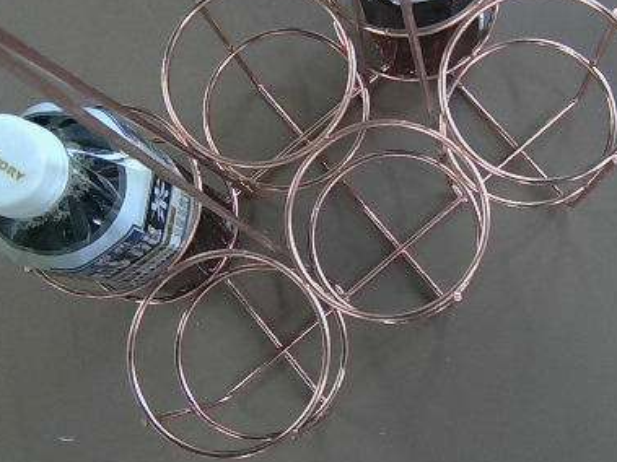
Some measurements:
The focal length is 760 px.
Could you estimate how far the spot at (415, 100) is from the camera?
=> 0.441 m
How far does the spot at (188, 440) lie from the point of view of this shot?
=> 0.437 m
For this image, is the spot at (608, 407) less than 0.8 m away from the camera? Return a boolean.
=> true
